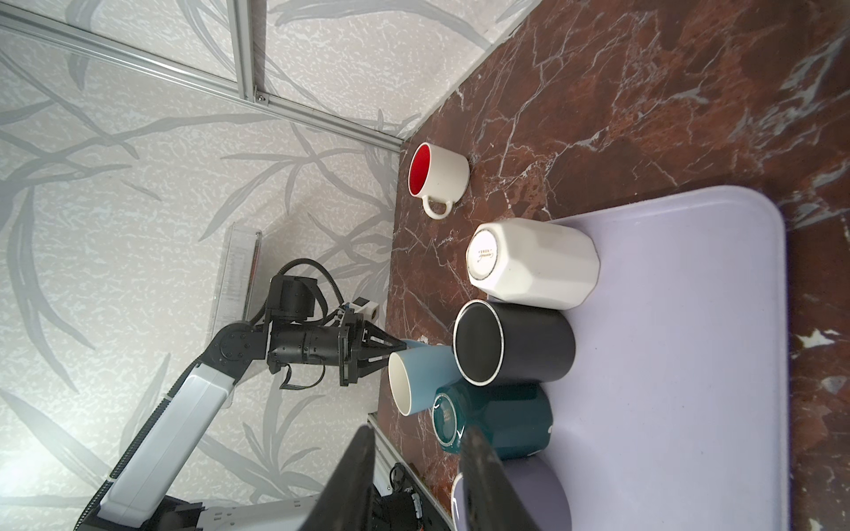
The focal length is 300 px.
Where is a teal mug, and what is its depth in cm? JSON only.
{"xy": [509, 410], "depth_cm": 30.8}
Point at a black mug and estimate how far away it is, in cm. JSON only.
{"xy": [511, 341], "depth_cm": 26.9}
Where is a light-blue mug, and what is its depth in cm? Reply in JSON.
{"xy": [423, 369], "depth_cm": 40.1}
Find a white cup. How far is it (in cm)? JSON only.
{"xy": [438, 175], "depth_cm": 48.7}
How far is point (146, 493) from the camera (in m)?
0.356
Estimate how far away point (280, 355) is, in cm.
44.7
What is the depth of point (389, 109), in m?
0.747
